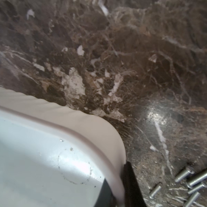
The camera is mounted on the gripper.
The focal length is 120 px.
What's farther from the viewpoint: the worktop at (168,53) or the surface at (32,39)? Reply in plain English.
I think the surface at (32,39).
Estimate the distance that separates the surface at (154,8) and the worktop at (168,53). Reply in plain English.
3.1 cm
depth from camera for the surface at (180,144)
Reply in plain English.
That's 11.9 cm.
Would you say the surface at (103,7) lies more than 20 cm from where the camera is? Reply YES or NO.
NO
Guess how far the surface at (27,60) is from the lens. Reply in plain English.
Roughly 15.9 cm.
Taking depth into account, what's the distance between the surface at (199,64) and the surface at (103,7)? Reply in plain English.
~8.7 cm
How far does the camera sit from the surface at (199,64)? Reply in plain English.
Estimated at 8.1 cm.
